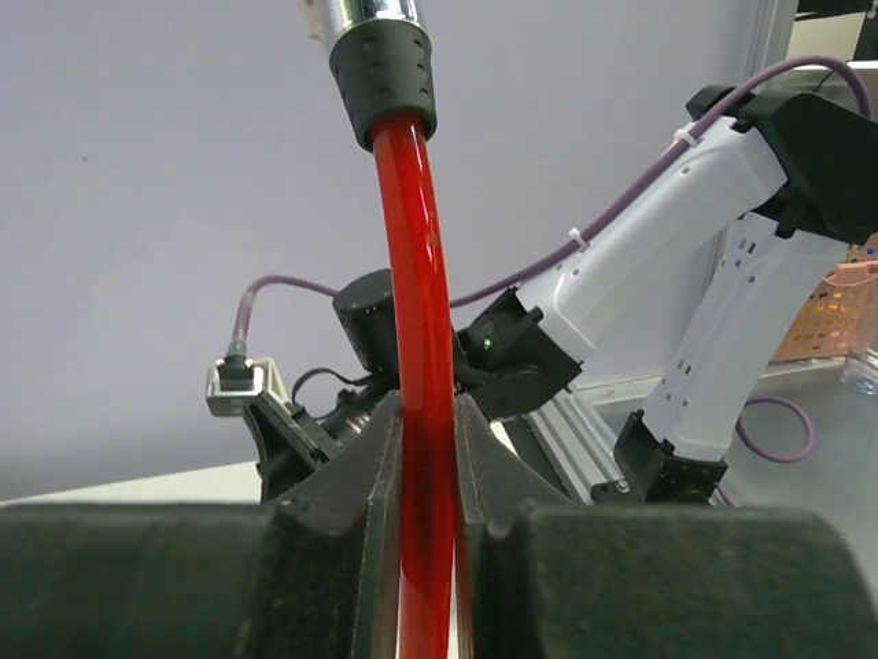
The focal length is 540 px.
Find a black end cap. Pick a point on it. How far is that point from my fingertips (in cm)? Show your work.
Where the fingertips would meet: at (428, 403), depth ≈ 14.9 cm
Black end cap: at (379, 62), depth ≈ 11.2 cm
Ahead = object depth - fingertip depth = 11.2 - 14.9 = -3.7 cm
Right of the fingertips ≈ -0.9 cm
Down from the fingertips ≈ -7.6 cm
Total distance = √(ahead² + right² + down²) = √((-3.7)² + (-0.9)² + (-7.6)²) = 8.5 cm
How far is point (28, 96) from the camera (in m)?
0.517
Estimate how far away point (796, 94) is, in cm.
29.9
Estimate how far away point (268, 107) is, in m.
0.564
